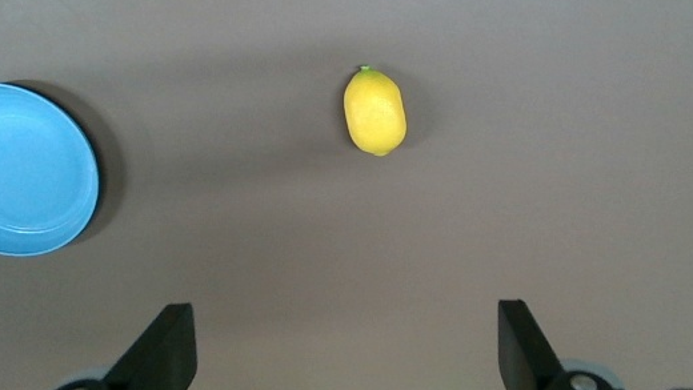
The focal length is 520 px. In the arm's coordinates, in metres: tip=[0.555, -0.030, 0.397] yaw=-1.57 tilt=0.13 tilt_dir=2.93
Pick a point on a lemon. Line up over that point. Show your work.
Lemon: pixel (373, 108)
Where the gripper would land: (376, 97)
Offset right in the image ≈ -0.002 m
Offset up in the image ≈ -0.011 m
Image right, in the arm's axes = (cos(yaw), sin(yaw)) = (cos(-1.57), sin(-1.57)) = (0.001, -1.000)
Image up, in the arm's axes = (-sin(yaw), cos(yaw)) = (1.000, 0.001)
Move = offset right · image right + offset up · image up = -0.002 · (0.001, -1.000) + (-0.011) · (1.000, 0.001) = (-0.011, 0.002) m
Target = tip + move = (0.555, -0.030) + (-0.011, 0.002) = (0.544, -0.028) m
Length of the move = √((-0.011)² + 0.002²) = 0.011 m
Lined up before the move (within 0.02 m)? 0.011 < 0.02, so yes
